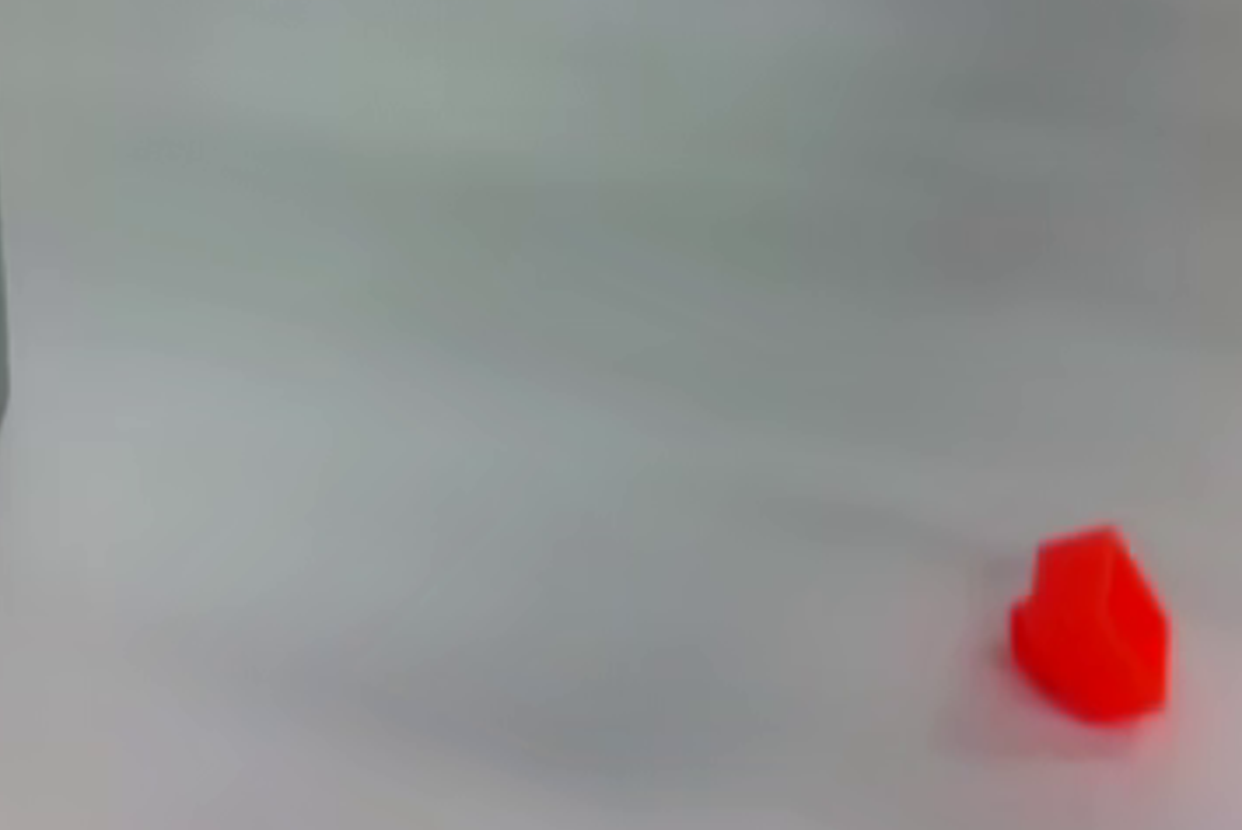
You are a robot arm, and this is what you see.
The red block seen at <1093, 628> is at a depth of 241 millimeters.
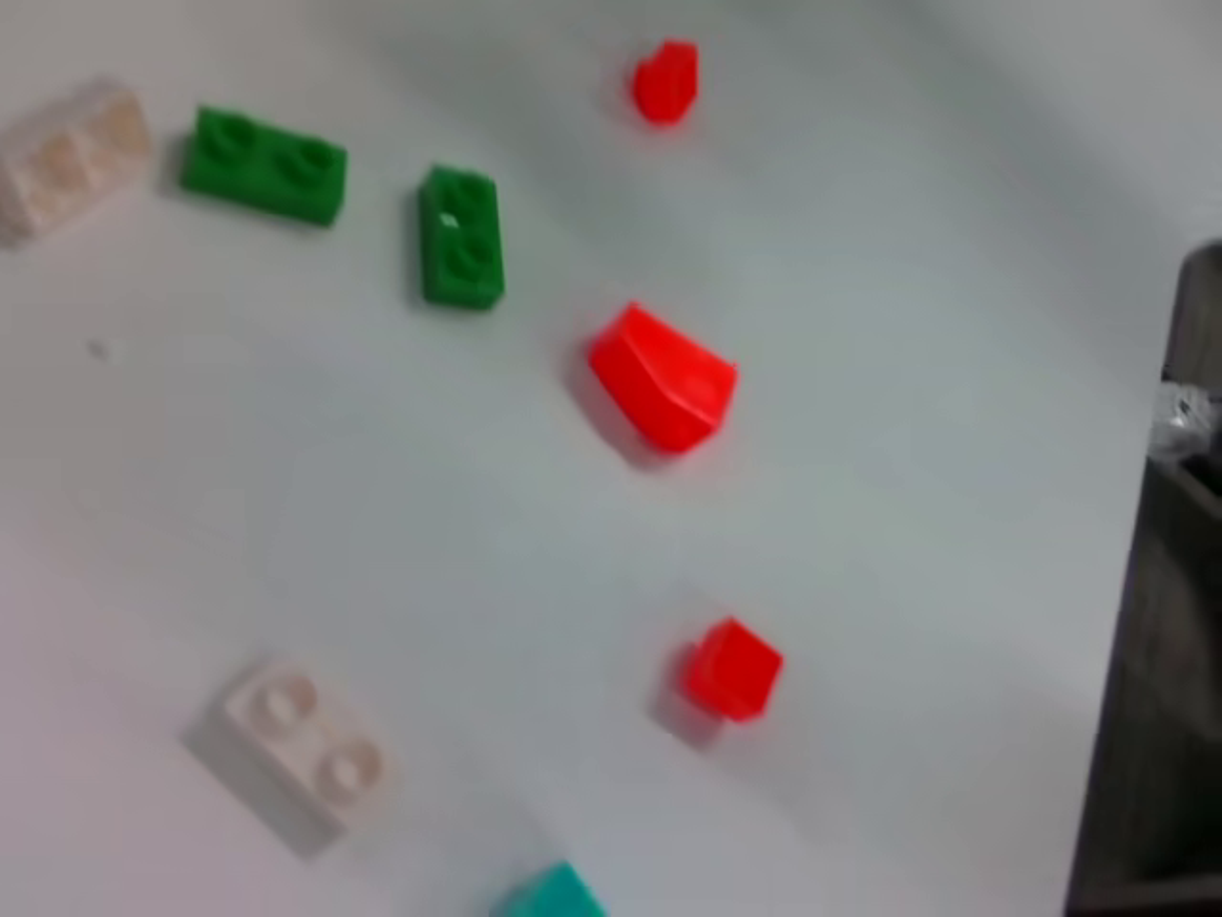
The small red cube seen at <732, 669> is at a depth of 241 millimeters.
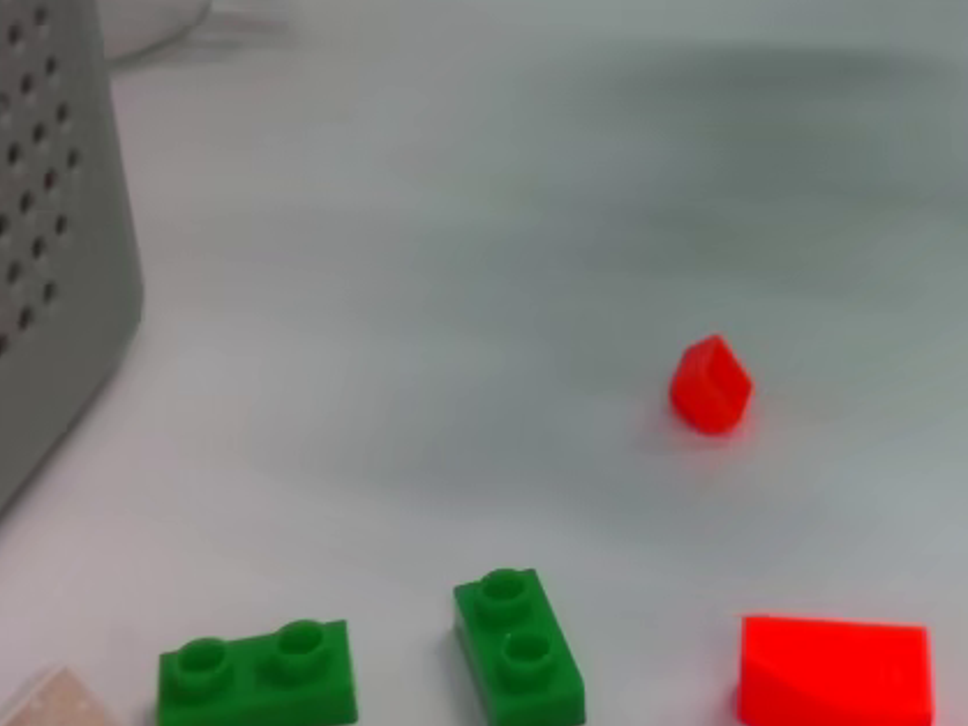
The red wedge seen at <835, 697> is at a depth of 226 millimeters.
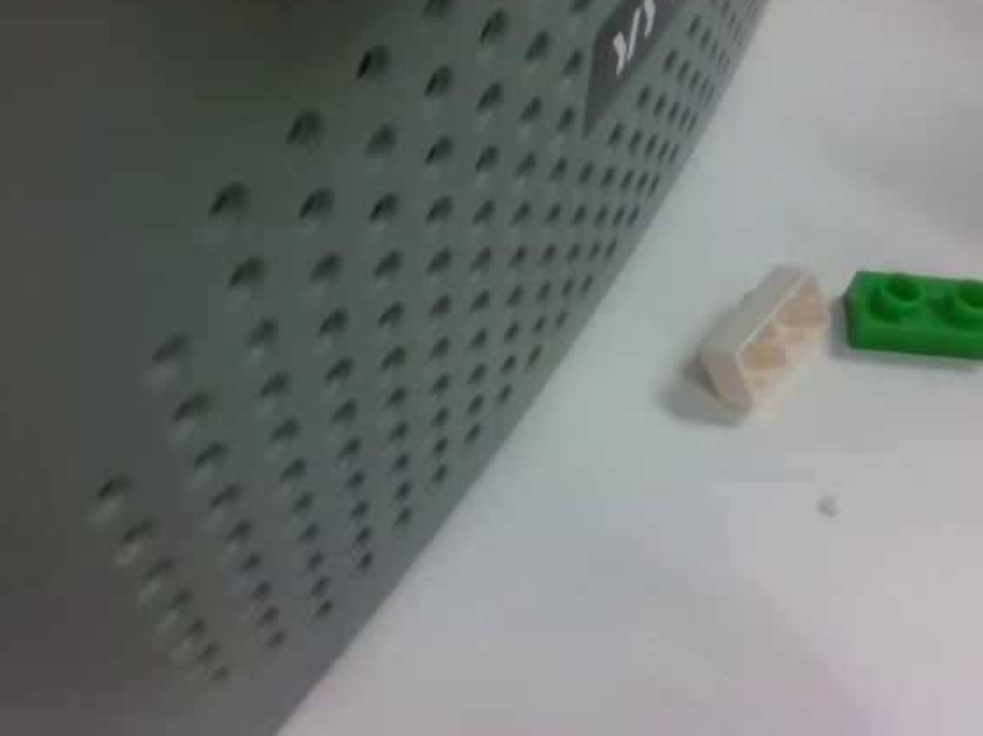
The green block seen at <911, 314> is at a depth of 243 millimeters.
